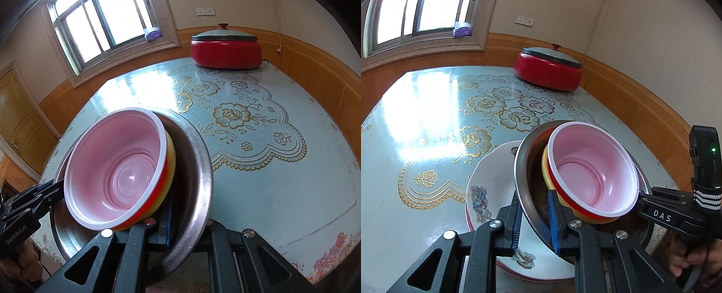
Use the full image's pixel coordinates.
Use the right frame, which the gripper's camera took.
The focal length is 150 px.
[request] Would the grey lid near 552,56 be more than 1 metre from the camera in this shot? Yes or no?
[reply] no
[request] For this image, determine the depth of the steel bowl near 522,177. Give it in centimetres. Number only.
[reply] 11.7
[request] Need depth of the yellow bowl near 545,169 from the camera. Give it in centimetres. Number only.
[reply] 13.3
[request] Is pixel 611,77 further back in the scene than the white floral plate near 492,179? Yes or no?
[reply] yes
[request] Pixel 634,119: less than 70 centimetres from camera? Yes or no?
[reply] no
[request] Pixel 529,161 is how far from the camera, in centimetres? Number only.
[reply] 13.7
